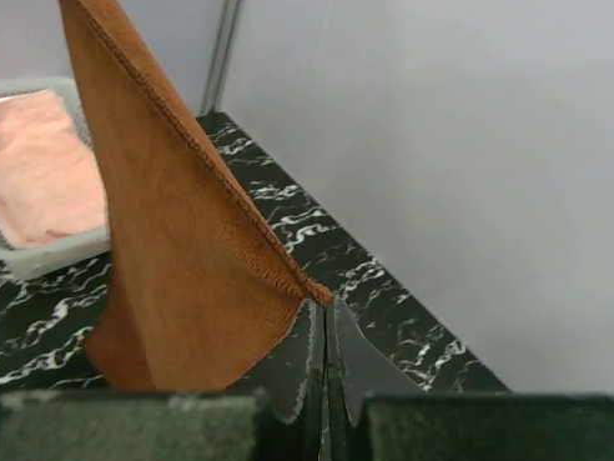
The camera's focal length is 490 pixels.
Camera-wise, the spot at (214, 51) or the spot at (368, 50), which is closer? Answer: the spot at (368, 50)
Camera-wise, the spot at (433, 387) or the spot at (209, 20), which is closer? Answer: the spot at (433, 387)
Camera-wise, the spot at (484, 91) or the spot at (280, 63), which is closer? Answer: the spot at (484, 91)
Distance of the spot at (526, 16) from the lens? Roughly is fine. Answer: 63 cm
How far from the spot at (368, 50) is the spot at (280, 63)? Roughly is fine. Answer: 22 cm
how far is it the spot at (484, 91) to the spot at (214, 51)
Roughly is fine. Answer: 60 cm
